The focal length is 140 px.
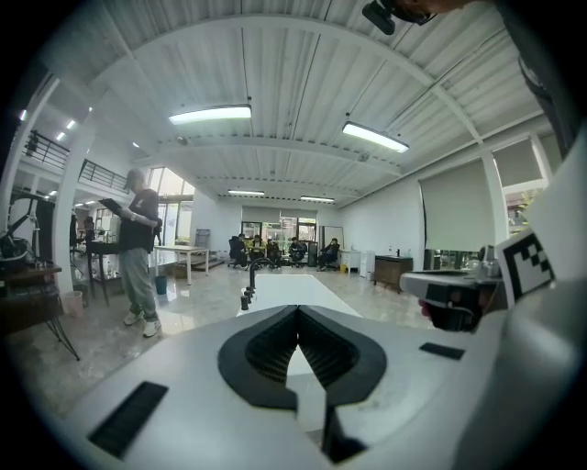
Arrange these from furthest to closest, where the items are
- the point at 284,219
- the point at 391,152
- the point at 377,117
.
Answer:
the point at 284,219 > the point at 391,152 > the point at 377,117

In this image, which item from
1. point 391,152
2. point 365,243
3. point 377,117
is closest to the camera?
point 377,117

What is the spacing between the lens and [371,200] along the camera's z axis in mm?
4383

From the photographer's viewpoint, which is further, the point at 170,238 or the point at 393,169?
the point at 170,238

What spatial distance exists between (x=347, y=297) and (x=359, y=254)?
259.5 cm

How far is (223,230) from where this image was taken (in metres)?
5.244

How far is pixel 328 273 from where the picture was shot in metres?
4.868

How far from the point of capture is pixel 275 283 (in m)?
1.555

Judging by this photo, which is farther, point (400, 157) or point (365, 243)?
point (365, 243)

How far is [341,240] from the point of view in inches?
222.15

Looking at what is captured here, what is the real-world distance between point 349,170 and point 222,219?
4929mm

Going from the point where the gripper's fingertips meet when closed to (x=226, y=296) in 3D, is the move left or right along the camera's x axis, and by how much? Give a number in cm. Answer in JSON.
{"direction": "left", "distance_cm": 129.5}

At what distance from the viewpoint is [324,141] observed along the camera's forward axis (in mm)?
2397

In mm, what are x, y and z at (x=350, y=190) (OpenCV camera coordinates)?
(1979, -1621, 4675)

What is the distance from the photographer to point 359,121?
175.9cm

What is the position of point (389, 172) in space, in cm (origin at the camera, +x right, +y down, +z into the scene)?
(223.5, -151.6, 278.2)

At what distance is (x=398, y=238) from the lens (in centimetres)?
330.7

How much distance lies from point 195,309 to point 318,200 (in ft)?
15.677

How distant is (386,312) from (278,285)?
74.42 inches

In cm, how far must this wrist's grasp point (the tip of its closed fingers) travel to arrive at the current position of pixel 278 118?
265.0

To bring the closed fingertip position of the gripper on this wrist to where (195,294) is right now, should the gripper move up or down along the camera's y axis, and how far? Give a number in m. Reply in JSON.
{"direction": "down", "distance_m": 1.055}

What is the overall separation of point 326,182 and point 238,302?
13.477 ft

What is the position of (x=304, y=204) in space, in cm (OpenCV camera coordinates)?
(37.2, -127.2, 555.7)

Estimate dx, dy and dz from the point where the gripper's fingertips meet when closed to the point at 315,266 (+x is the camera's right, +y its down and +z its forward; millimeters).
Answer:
(858, 1296, 5736)

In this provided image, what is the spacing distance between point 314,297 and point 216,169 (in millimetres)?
4157

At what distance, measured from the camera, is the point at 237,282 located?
127.03 inches

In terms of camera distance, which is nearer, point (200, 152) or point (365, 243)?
point (200, 152)
